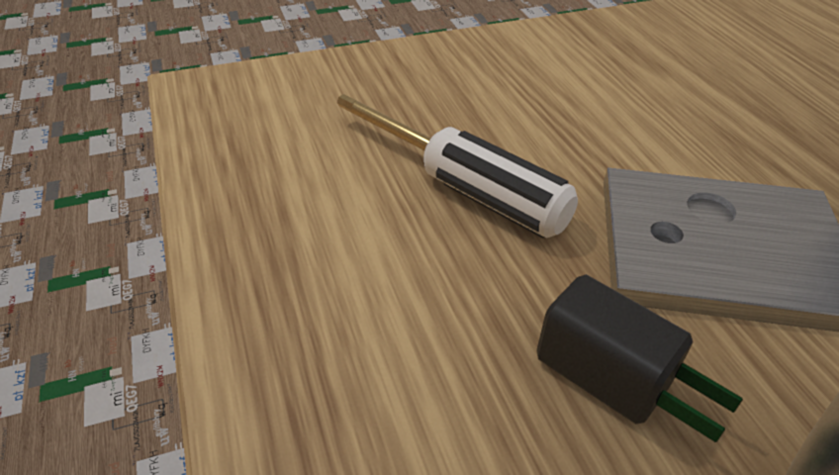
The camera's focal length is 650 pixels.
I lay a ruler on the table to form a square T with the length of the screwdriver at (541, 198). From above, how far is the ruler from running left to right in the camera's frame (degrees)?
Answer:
51 degrees
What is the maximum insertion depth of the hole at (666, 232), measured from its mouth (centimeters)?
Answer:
0.7 centimetres
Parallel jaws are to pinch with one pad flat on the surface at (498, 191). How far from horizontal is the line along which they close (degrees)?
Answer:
23 degrees
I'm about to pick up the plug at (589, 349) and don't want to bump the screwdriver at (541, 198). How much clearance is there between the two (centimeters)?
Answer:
3.6 centimetres
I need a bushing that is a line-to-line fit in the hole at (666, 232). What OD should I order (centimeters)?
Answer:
1.2 centimetres
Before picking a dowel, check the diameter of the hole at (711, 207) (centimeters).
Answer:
1.9 centimetres
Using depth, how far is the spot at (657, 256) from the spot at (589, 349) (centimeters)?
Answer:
6.6 centimetres
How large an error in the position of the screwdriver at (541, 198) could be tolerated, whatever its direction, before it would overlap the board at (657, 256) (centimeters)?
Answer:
1.4 centimetres
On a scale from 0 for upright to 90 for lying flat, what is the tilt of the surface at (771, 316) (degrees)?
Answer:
0 degrees
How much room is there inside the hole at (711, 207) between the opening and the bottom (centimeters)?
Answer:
0.3 centimetres
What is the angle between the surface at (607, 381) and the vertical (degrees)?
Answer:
0 degrees
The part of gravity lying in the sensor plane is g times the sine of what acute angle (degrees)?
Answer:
46 degrees
